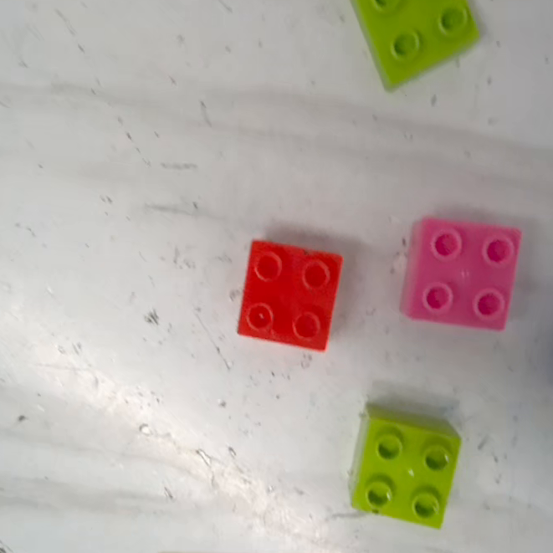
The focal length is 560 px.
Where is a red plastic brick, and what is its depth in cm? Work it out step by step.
Pixel: (290, 288)
Edge pixels: (281, 342), (297, 249)
Size in pixels = √((297 - 281)² + (342 - 249)²) = 94 px
Physical size ≈ 3.1 cm
Distance = focal length × physical size / size in pixels = 560 × 3.1 / 94 = 18.5 cm
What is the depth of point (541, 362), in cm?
20.2
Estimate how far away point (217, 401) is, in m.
0.22
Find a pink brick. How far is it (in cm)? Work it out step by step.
Pixel: (463, 256)
Edge pixels: (408, 265), (514, 280)
Size in pixels = √((514 - 408)² + (280 - 265)²) = 107 px
Physical size ≈ 3.4 cm
Distance = focal length × physical size / size in pixels = 560 × 3.4 / 107 = 17.8 cm
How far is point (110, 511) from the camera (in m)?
0.23
